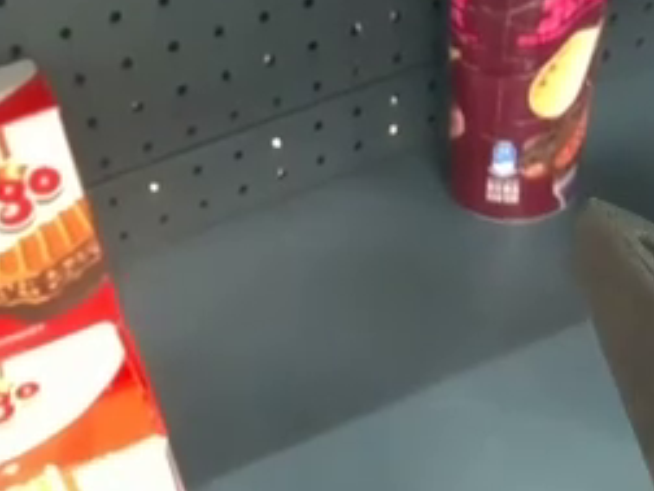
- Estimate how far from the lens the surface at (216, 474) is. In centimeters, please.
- Looks like 36.8cm.
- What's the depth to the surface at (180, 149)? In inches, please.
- Looks like 17.9in.
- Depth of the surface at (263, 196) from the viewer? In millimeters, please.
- About 496mm from the camera.
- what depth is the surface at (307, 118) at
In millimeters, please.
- Depth: 480mm.
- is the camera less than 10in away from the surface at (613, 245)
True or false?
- True
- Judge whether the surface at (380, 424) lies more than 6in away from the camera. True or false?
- True
